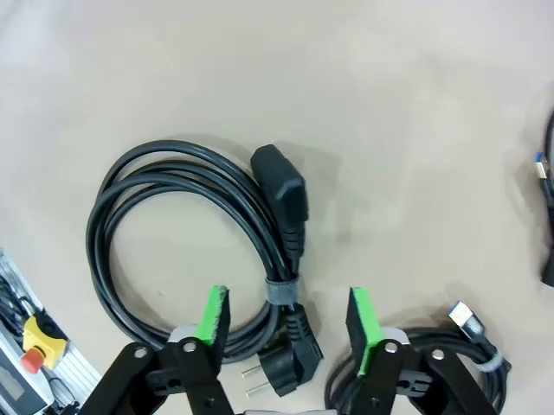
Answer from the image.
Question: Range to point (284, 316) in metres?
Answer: about 0.179 m

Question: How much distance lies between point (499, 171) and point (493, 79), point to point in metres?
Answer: about 0.056 m

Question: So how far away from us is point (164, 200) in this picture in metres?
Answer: about 0.191 m

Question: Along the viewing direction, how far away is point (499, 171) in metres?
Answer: about 0.155 m

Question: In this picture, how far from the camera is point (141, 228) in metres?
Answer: about 0.199 m

